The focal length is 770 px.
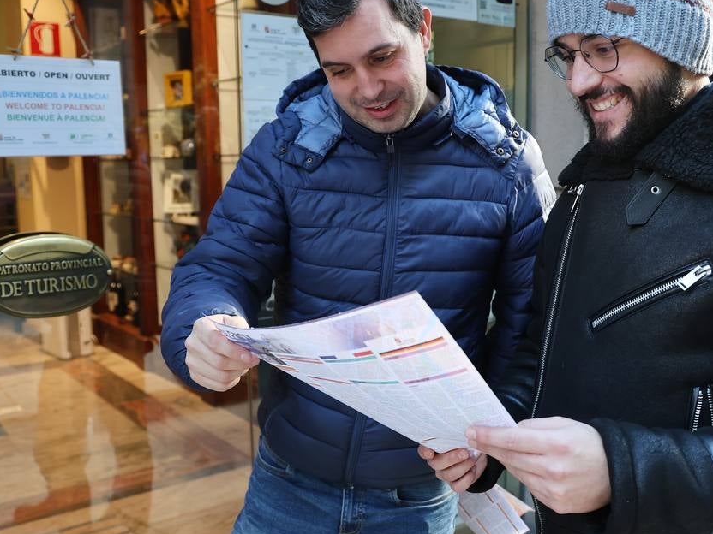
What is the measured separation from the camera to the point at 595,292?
1.14m

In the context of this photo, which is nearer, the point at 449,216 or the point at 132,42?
the point at 449,216

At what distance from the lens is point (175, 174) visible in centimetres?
313

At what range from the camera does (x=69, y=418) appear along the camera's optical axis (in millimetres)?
3192

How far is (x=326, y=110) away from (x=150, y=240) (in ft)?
5.20

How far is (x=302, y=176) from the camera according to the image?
1.59 meters

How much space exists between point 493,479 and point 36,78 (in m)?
1.85

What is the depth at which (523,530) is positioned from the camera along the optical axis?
1.53 metres

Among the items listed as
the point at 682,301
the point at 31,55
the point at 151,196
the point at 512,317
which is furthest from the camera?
the point at 151,196

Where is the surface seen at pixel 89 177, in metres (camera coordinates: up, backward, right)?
(0.29, -2.58, -0.85)

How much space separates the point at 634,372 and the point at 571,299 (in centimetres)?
16

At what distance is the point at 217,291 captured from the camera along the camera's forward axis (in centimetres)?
151

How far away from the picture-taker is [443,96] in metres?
1.61

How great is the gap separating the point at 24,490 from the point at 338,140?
2.33m

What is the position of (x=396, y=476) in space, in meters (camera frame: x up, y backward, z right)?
(-0.43, -1.60, 0.08)

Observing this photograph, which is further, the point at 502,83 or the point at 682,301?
the point at 502,83

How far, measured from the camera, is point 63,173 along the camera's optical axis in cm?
251

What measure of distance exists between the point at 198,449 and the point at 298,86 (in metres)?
2.33

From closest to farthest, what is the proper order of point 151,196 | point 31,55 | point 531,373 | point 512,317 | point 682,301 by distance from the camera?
point 682,301 < point 531,373 < point 512,317 < point 31,55 < point 151,196

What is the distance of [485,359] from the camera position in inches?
66.2

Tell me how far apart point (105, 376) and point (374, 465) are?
5.94 ft

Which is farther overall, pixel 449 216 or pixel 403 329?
pixel 449 216

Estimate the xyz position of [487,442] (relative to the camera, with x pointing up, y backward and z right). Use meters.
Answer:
(-0.22, -0.96, 0.17)
